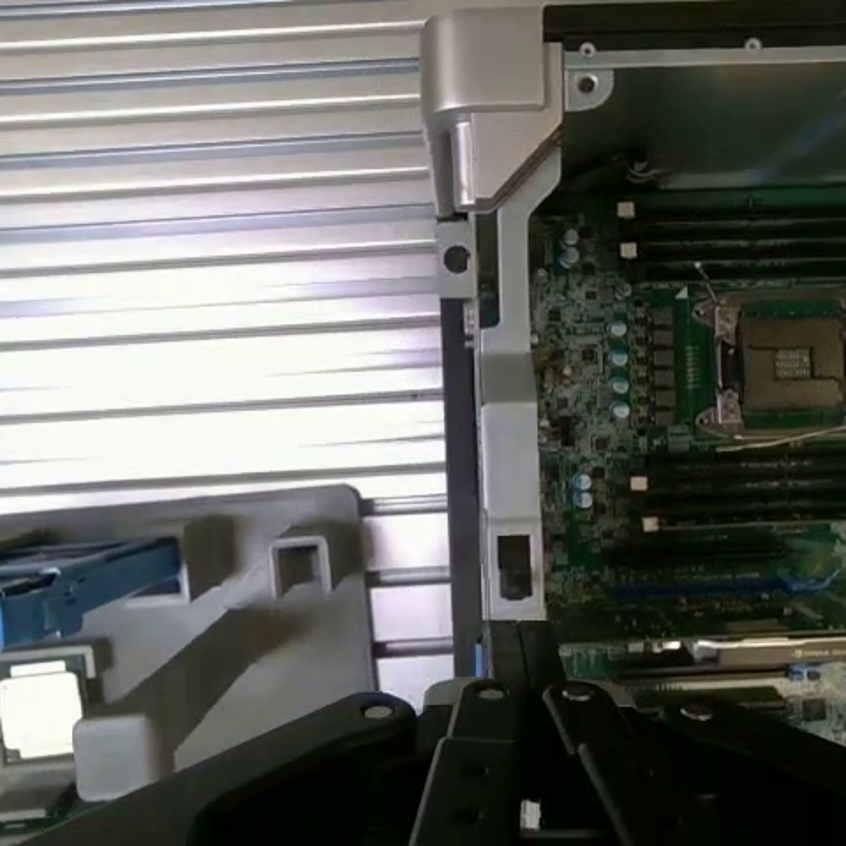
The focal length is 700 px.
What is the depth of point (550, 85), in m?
0.209
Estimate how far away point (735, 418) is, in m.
0.355
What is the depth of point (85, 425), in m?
0.377
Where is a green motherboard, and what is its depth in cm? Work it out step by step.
Pixel: (786, 415)
Endpoints: (780, 189), (780, 700)
Apparent span = 700 - 189 = 511 px
True span: about 26.7 cm
Distance from the camera = focal length * true span / apparent span = 700 * 26.7 / 511 = 36.6 cm
